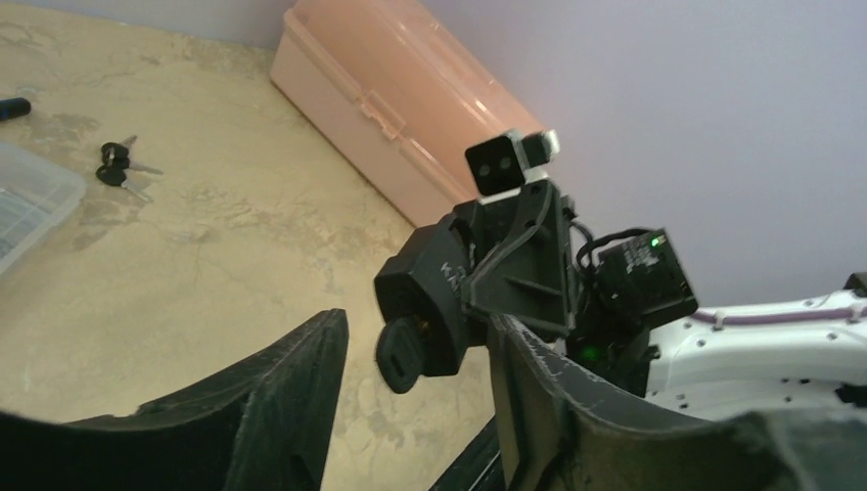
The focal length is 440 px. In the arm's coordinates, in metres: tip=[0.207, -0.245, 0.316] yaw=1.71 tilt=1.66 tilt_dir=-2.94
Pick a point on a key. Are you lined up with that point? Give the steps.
Key: at (109, 174)
Going straight down, the gripper lands at: (383, 351)
Offset right in the image ~ -0.192 m
Offset up in the image ~ 0.283 m
Image right, in the arm's axes = (cos(yaw), sin(yaw)) = (cos(1.71), sin(1.71)) = (-0.139, 0.990)
Image up, in the arm's axes = (-sin(yaw), cos(yaw)) = (-0.990, -0.139)
Move = offset right * image right + offset up * image up = -0.192 * (-0.139, 0.990) + 0.283 * (-0.990, -0.139) = (-0.253, -0.229) m
Goal = tip + move = (0.207, -0.245) + (-0.253, -0.229) = (-0.046, -0.474) m
Distance to move = sqrt((-0.253)**2 + (-0.229)**2) = 0.341 m
Lined up (within 0.02 m)? 0.341 >= 0.02, so no
